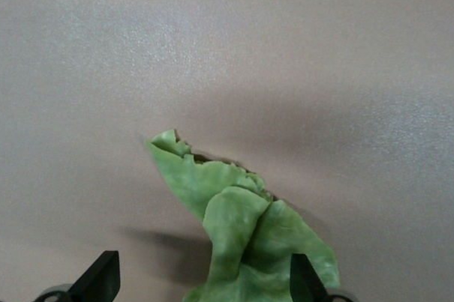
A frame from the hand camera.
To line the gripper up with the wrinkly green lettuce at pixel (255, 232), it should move 27 mm to the right and 23 mm up.
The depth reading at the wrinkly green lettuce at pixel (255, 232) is 154 mm.
